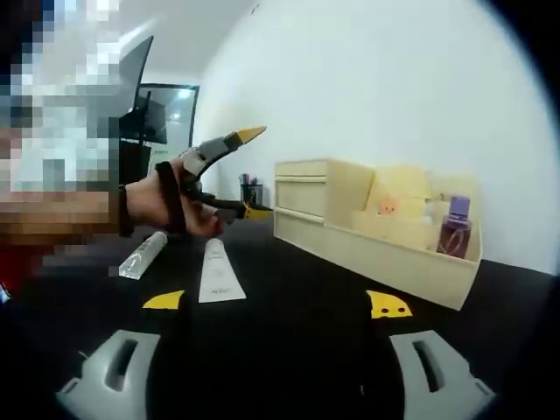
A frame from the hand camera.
The spot at pixel 146,147 appears at a camera distance of 97.0 cm.
Seen from the camera, the spot at pixel 353,234 lies at a depth of 21.8 cm.
Going straight from the spot at pixel 222,129 to the spot at pixel 269,75 covers 61.7 cm.
Comparing the spot at pixel 129,227 and the spot at pixel 222,129, the more distant object is the spot at pixel 222,129.
The spot at pixel 146,91 has a depth from the camera of 168.6 cm.
